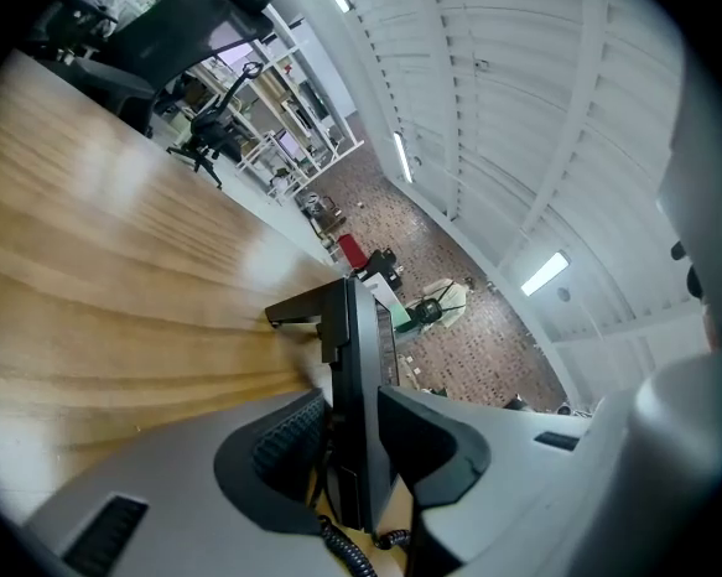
How much distance separates the camera from the spot at pixel 341,199, in meters? Answer: approx. 4.99 m
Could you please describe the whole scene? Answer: The view is tilted and wide-angled, showing a gripper with grey and black fingers around a dark object on a shiny wooden tabletop. Behind it is a workspace with black office chairs, white shelving, a brick surface and some scattered items. A white ceiling with beams and bright lights fills the upper right.
Roughly how far is the spot at pixel 274,170 from the point at 357,384 in the actual scene, in meters? Answer: approx. 4.08 m
Looking at this photo, would you say the point at 357,384 is nearer to the camera than the spot at pixel 417,121? Answer yes or no. Answer: yes
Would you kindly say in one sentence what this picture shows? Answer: It shows a gripper's fingers on either side of a dark object at a wooden table, in a cluttered indoor workspace with a white beamed ceiling.
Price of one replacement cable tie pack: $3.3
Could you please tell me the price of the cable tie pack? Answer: It is $3.3.
